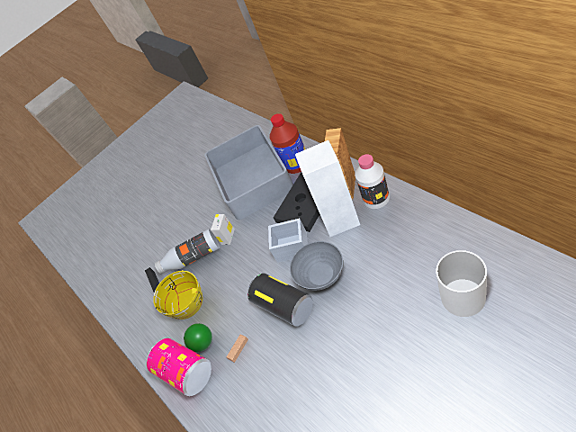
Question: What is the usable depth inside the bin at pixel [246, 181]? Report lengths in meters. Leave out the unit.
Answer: 0.06

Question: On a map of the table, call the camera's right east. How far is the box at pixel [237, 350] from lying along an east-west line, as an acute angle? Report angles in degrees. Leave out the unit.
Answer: 59

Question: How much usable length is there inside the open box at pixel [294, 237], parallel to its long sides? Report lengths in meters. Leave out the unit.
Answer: 0.06

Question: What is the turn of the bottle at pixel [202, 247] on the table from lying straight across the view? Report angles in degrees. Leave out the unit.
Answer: 22

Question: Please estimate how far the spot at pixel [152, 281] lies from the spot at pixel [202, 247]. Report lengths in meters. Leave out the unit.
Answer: 0.14

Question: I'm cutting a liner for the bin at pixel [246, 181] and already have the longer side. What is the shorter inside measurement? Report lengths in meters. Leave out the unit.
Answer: 0.15

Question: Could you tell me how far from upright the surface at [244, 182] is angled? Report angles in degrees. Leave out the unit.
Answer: 90

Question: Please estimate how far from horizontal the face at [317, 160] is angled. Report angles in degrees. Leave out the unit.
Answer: 0

